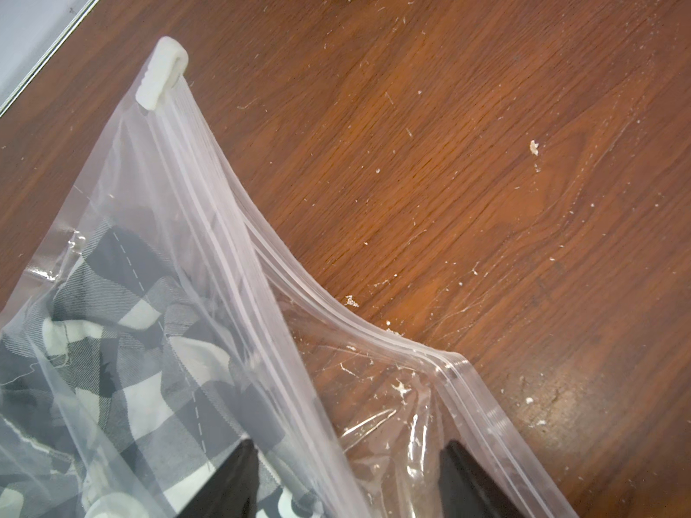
What's the distance from my viewpoint to pixel (376,380)? Roughly is fine. Use a full sentence. The estimated depth of pixel (376,380) from the camera is 197 mm.
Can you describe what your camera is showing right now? A clear plastic bag with a slider zip lies open on a brown wood-grain surface scattered with pale crumbs, with checked fabric inside it and two dark gripper fingertips at the bottom edge.
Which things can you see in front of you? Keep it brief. Clear zip bag, checked fabric, wood-grain surface, pale crumbs, gripper fingertips
Let me check the distance from the point located at (335,309) to the grey-white check located at (79,358). Roughly is fine. Use a full sentence. Measured in 3D, the distance from the point located at (335,309) to the grey-white check located at (79,358) is 194 mm.
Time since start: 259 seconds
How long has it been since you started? It has been 259 seconds since I started.
At what distance from the camera does the point located at (335,309) appear? Roughly is fine. Use a full sentence. Measured from the camera, the point located at (335,309) is 207 mm away.
